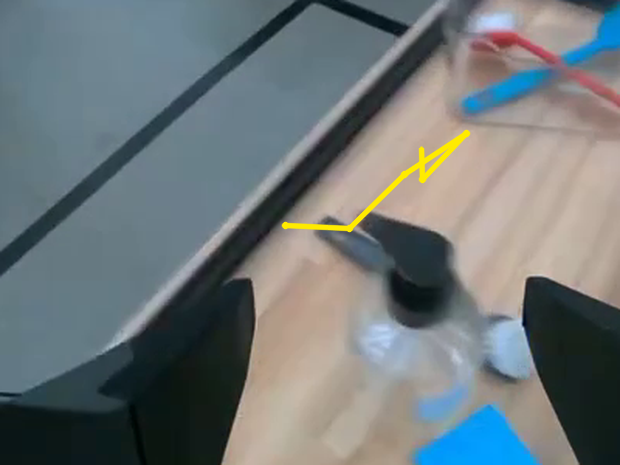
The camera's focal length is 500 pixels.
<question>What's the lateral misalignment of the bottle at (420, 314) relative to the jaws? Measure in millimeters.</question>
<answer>right by 19 mm</answer>
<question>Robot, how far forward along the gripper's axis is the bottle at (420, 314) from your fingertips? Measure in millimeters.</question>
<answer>80 mm</answer>
